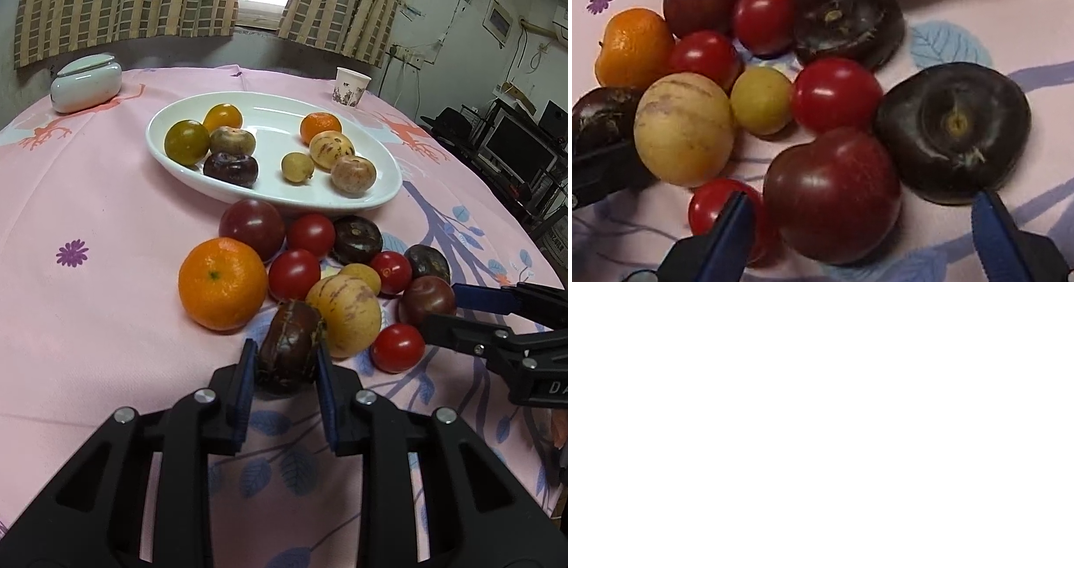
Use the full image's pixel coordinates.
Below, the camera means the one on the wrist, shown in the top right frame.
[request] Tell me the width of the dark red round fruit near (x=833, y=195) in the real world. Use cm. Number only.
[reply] 4.0
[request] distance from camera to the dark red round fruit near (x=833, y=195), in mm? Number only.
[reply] 110
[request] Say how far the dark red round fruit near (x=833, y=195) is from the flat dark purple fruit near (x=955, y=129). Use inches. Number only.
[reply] 1.6
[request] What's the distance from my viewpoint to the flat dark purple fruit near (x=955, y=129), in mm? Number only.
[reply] 126
